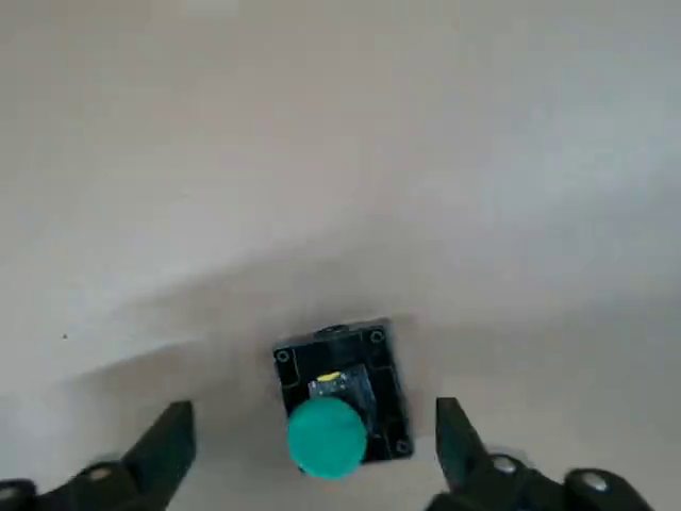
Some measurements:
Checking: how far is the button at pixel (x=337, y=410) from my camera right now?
203mm
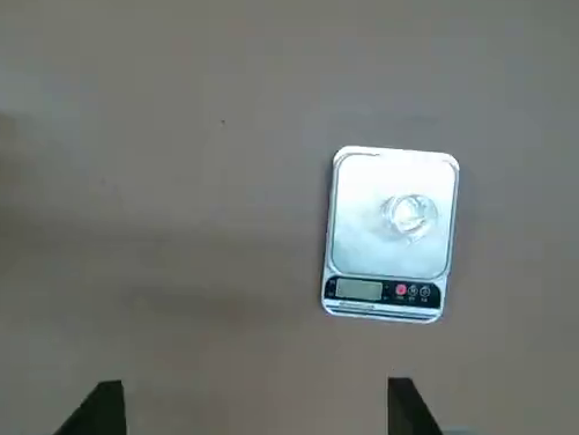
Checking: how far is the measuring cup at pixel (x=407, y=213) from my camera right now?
520mm
